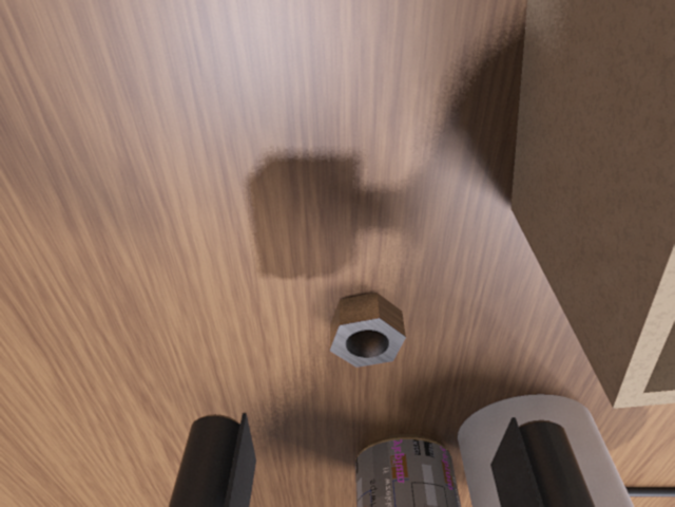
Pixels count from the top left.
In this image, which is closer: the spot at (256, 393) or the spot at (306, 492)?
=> the spot at (256, 393)
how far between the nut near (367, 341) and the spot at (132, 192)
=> 0.103 meters
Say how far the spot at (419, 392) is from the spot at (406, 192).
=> 0.112 meters
